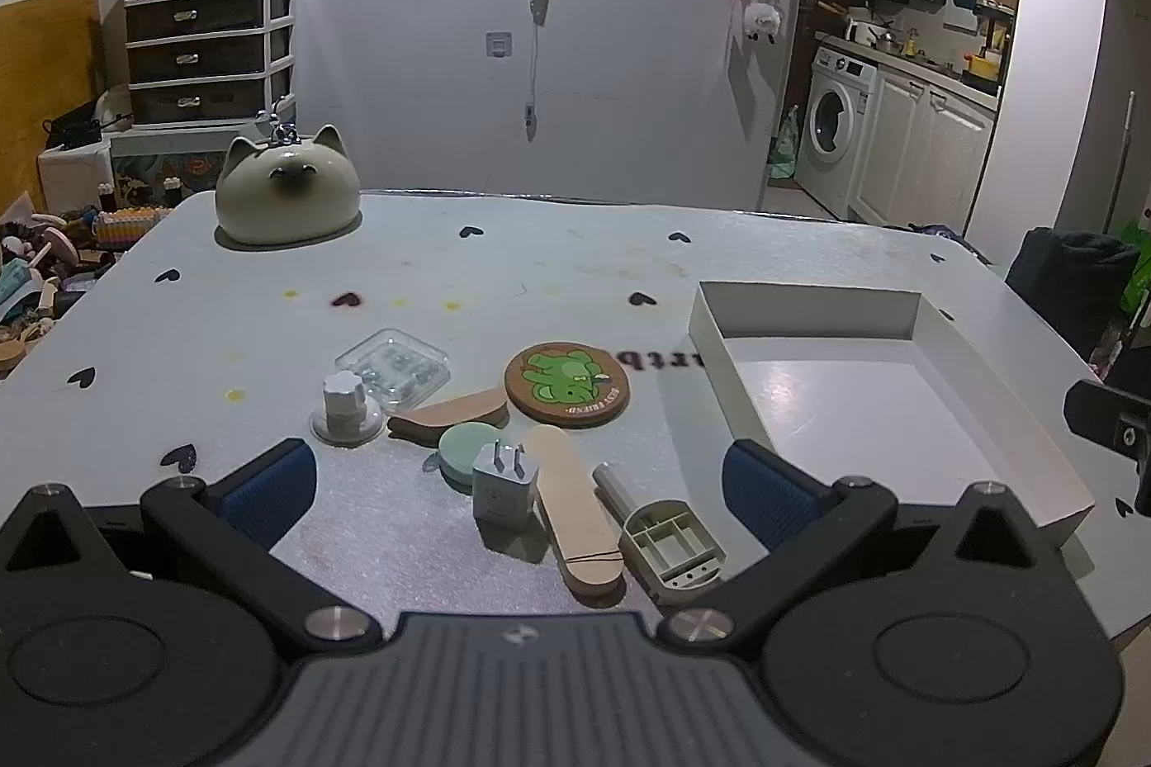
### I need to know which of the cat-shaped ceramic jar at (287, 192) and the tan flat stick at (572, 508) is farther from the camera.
the cat-shaped ceramic jar

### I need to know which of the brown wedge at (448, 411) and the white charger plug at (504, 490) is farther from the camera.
the brown wedge

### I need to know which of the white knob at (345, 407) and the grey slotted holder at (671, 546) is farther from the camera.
the white knob

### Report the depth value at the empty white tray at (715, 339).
481 millimeters

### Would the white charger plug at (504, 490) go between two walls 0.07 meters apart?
yes

